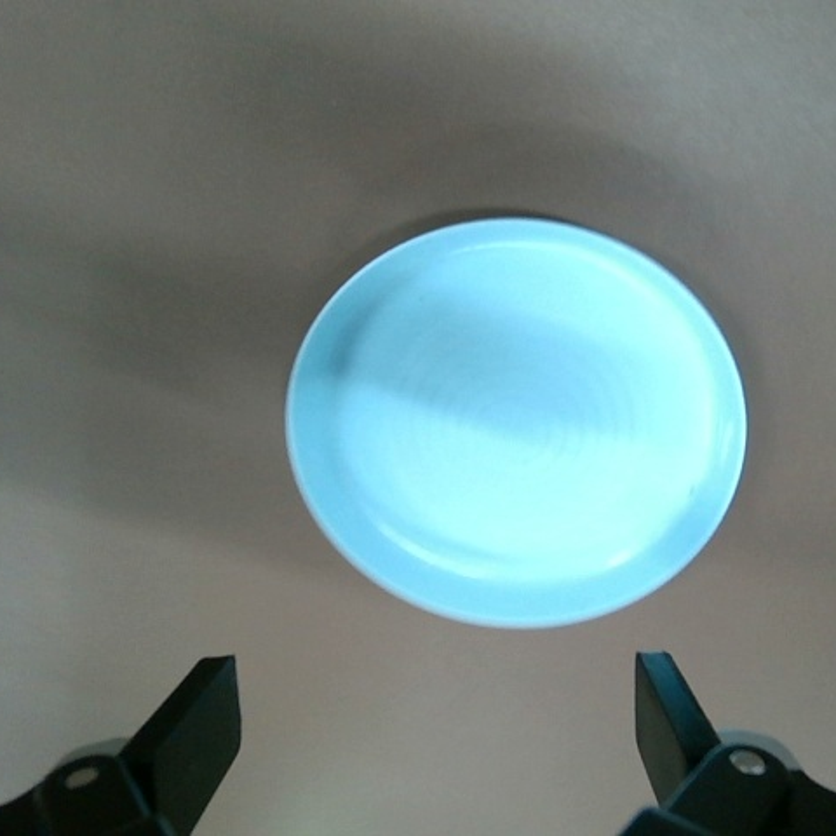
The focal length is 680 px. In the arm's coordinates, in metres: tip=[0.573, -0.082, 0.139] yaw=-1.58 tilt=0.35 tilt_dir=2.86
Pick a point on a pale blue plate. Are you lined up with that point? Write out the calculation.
Pale blue plate: pixel (518, 399)
Spot straight below the gripper: (483, 418)
Gap right in the picture ≈ 0.015 m
Gap up in the picture ≈ 0.009 m
Picture right, in the arm's axes = (cos(yaw), sin(yaw)) = (cos(-1.58), sin(-1.58)) = (-0.009, -1.000)
Picture up, in the arm's axes = (-sin(yaw), cos(yaw)) = (1.000, -0.009)
Move = gap right × picture right + gap up × picture up = 0.015 × (-0.009, -1.000) + 0.009 × (1.000, -0.009) = (0.009, -0.015) m
Target = tip + move = (0.573, -0.082) + (0.009, -0.015) = (0.582, -0.097) m
Distance to move = √(0.009² + (-0.015)²) = 0.017 m
Lined up (within 0.02 m)? 0.017 < 0.02, so yes
